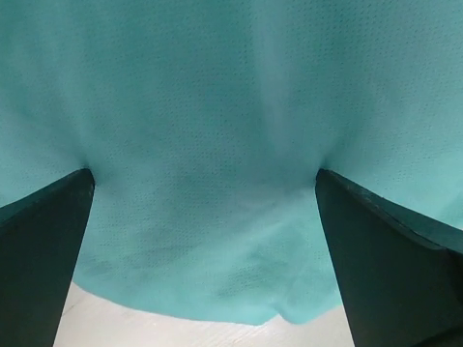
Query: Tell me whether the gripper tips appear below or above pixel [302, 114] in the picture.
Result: below
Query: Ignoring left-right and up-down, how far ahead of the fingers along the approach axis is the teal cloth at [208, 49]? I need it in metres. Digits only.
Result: 0.028
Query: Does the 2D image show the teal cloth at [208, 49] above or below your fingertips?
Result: above
